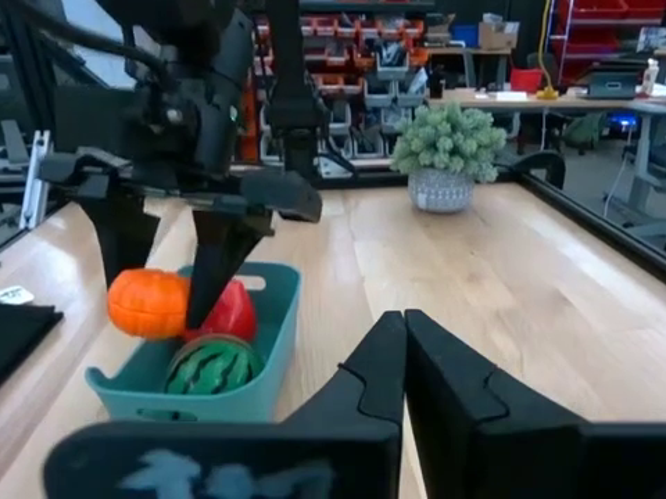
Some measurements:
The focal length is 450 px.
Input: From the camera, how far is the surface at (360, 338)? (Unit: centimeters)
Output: Roughly 36.9 centimeters.
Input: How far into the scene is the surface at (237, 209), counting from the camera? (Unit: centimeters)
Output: I'd say 26.1 centimeters.
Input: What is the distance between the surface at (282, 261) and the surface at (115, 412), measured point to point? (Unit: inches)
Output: Just about 10.9 inches.
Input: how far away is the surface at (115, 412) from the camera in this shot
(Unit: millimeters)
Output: I'd estimate 241 millimeters.
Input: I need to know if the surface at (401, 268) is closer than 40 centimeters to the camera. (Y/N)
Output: N
